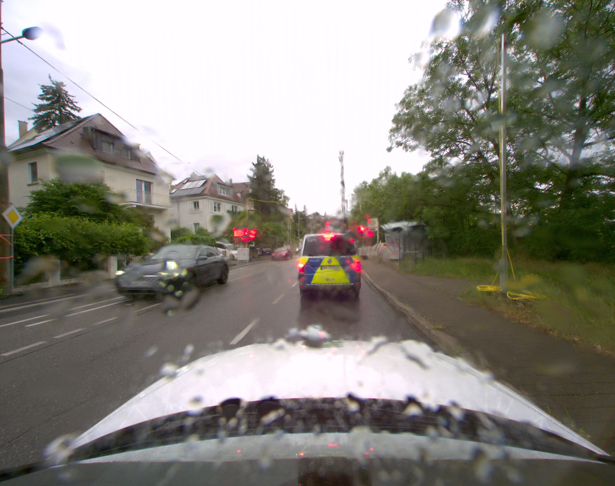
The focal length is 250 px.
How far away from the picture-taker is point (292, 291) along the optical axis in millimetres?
8574

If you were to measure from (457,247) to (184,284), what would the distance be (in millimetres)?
16464

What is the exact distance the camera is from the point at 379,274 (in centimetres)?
1207

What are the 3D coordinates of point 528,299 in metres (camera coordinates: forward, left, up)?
(4.10, -3.80, -0.96)

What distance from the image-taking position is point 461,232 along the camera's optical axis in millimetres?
16603

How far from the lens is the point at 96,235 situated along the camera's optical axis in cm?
1142

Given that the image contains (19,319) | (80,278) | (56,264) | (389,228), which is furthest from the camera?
(389,228)

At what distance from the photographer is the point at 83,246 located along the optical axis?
433 inches

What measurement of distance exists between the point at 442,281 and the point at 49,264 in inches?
572

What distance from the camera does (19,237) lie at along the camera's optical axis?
8853 millimetres

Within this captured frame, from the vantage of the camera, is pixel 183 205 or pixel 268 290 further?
pixel 183 205

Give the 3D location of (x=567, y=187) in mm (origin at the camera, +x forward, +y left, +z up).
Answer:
(11193, -12250, 2581)

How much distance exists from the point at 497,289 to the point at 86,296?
1161 centimetres

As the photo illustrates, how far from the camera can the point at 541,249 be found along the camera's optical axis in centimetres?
1075

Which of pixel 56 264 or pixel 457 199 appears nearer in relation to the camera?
pixel 56 264

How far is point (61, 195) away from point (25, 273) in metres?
6.76

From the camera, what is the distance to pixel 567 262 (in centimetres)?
1069

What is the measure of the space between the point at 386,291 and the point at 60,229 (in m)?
12.2

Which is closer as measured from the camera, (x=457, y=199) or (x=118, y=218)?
(x=457, y=199)

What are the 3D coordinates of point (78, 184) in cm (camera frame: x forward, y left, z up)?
(1537, 1341, 335)

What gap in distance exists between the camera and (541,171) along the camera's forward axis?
40.9 ft

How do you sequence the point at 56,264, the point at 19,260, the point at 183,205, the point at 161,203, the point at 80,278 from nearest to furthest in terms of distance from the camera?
the point at 19,260
the point at 56,264
the point at 80,278
the point at 161,203
the point at 183,205

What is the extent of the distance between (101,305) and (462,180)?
45.8 ft
